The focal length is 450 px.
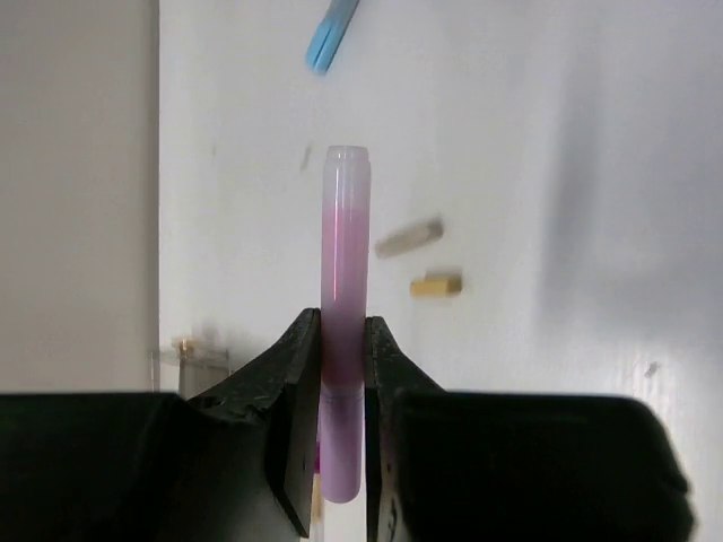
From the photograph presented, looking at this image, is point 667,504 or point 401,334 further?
point 401,334

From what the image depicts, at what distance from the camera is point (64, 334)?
575 mm

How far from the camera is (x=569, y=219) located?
28.9 centimetres

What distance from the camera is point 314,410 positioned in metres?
0.111

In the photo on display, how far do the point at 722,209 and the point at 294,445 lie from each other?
27.0 centimetres

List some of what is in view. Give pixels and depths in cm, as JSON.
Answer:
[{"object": "pale-blue bar", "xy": [330, 32], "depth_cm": 40.1}, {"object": "pale pink tube", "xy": [345, 237], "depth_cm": 12.9}]

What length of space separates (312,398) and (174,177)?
1.931 feet

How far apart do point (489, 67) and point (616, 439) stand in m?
0.339

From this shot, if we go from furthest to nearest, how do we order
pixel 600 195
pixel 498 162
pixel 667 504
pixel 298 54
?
1. pixel 298 54
2. pixel 498 162
3. pixel 600 195
4. pixel 667 504

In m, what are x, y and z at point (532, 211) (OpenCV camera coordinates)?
(0.117, -0.044, 0.304)

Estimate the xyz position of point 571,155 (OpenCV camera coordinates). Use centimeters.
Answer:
(13.6, -7.8, 28.7)

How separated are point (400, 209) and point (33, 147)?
18.41 inches

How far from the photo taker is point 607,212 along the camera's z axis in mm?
275

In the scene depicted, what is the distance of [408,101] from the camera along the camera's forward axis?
1.197 ft

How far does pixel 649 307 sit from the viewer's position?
262 mm

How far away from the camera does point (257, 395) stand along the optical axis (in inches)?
3.13

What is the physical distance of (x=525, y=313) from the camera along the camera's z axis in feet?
1.013

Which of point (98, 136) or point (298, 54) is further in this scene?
point (98, 136)
